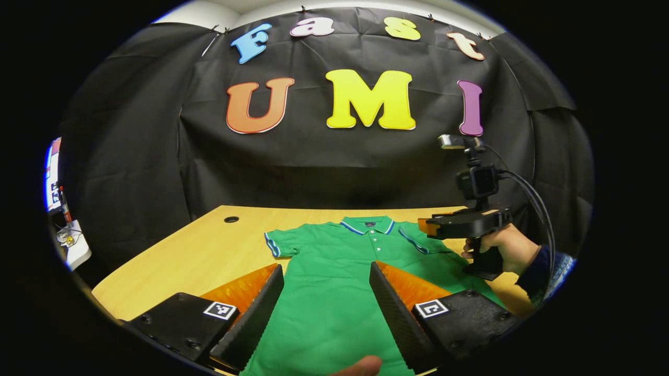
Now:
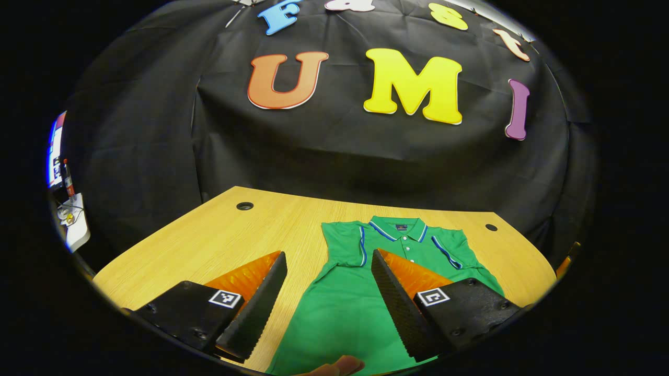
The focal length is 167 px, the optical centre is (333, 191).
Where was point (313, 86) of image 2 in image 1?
[283, 110]
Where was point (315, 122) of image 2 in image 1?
[289, 138]
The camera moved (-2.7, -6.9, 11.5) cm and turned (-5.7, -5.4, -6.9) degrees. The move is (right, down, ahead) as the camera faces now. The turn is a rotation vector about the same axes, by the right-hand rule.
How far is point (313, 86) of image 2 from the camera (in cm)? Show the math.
Match in image 1: (283, 110)
Lens distortion: too large to triangulate
Depth ~ 42.6 cm
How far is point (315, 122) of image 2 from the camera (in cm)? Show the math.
Match in image 1: (289, 138)
Lens distortion: too large to triangulate
Depth ~ 47.4 cm
